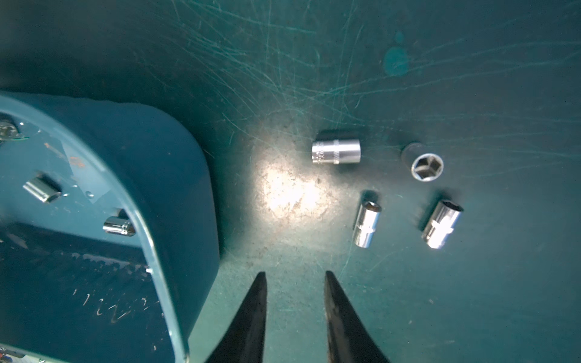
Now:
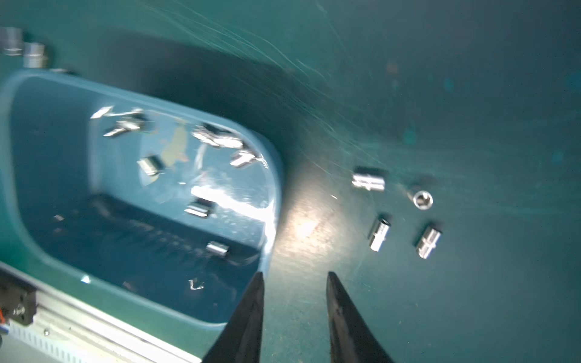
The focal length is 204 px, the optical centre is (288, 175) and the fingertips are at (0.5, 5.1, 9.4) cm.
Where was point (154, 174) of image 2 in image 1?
[51, 199]
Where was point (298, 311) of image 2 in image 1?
[282, 320]
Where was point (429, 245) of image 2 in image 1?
[442, 229]
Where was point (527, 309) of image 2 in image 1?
out of view
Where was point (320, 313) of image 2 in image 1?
[308, 319]
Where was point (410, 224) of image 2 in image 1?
[412, 200]
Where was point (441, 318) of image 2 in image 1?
[466, 315]
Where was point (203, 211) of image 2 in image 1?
[123, 227]
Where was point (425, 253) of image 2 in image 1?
[436, 242]
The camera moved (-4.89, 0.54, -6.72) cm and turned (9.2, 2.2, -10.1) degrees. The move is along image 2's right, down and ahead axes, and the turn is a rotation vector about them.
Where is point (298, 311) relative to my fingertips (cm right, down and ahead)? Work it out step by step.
Same point in image 1: (282, 320)
Lens distortion: small
With the camera's turn undone = (282, 320) rotated by (-9.2, -2.2, 10.1) degrees = (240, 372)
Disparity in y = 372 - 311 = 61 px
Pixels from centre = 372 - 175 = 197 px
Depth = (focal length · move down - pixels from centre · move ahead) / disparity = (204 · 0.54 - 197 · (-6.72)) / 61 = (110.16 - (-1323.84)) / 61 = 1434 / 61 = 23.5 cm
Right of the camera ≈ 1.1 cm
Down from the camera ≈ 14.7 cm
Offset = (right, down, depth) - fingertips = (1.1, 14.7, 23.5) - (0.5, 5.1, 9.4) = (0.6, 9.6, 14.1) cm
Between the fingers? no
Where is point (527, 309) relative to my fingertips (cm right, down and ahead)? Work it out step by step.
Same point in image 1: out of view, so can't triangulate
Depth ≈ 18.7 cm
Right of the camera ≈ 22.0 cm
Down from the camera ≈ 11.6 cm
Offset = (right, down, depth) - fingertips = (22.0, 11.6, 18.7) - (0.5, 5.1, 9.4) = (21.5, 6.5, 9.3) cm
Between the fingers? no
